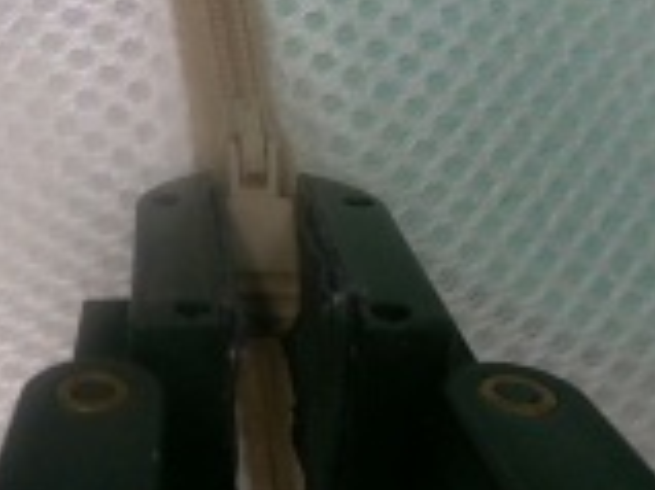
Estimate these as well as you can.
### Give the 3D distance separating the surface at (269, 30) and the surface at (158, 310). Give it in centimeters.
Roughly 6.6 cm in a straight line.

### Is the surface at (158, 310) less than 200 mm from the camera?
yes

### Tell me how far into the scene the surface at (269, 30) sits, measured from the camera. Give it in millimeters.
About 131 mm.

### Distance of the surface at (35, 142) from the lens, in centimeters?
Close to 12.6 cm.

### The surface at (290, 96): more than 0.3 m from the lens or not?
no

